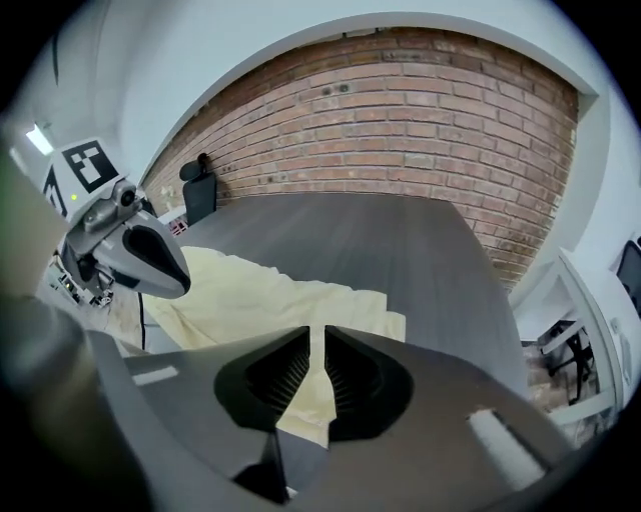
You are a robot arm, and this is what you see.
Q: Range to the spot at (392, 175)? (Unit: centimeters) Round it. Format: JSON
A: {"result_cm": 55}
Q: Range to the spot at (215, 180)? (Unit: centimeters) Round it. Format: JSON
A: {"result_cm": 83}
Q: Range to the spot at (372, 227)? (Unit: centimeters) Round it. Format: JSON
A: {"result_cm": 40}
Q: Range to the spot at (247, 332)? (Unit: centimeters) Round it. Format: JSON
A: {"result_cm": 20}
Q: Range to the spot at (377, 299)? (Unit: centimeters) Round it. Format: JSON
A: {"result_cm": 19}
